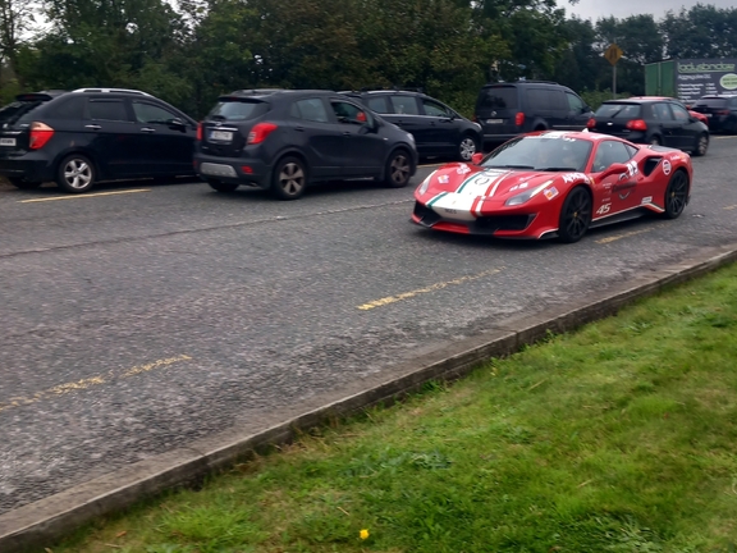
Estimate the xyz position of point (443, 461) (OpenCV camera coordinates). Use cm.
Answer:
(36, 90, 448)

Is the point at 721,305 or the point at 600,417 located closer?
the point at 600,417

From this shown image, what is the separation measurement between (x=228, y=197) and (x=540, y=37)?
28584 millimetres

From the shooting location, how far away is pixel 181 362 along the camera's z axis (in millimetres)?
6117

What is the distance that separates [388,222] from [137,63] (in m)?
15.1

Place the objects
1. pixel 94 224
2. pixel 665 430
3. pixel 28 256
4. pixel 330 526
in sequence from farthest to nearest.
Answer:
pixel 94 224, pixel 28 256, pixel 665 430, pixel 330 526

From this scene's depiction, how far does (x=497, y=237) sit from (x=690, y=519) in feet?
23.1

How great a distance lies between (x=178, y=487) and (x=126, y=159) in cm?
1195

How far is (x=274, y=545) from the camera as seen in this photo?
12.3 ft

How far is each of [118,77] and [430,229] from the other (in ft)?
45.6

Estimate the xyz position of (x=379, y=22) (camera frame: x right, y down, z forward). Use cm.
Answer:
(33, -773, 2814)

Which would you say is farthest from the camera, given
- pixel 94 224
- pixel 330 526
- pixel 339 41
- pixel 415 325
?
pixel 339 41

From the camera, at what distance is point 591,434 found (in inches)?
191

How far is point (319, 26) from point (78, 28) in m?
7.70

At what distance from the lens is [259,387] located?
18.7ft

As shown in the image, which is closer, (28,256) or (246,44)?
(28,256)

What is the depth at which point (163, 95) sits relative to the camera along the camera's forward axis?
2365 cm

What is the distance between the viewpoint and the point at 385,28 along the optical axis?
92.8 ft

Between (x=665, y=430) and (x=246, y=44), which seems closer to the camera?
(x=665, y=430)

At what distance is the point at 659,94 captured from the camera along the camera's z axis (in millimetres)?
54383

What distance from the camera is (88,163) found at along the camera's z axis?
48.7 feet

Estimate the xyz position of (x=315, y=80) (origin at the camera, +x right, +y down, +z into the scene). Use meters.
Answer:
(-1.58, -5.85, 27.55)

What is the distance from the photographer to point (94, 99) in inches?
596
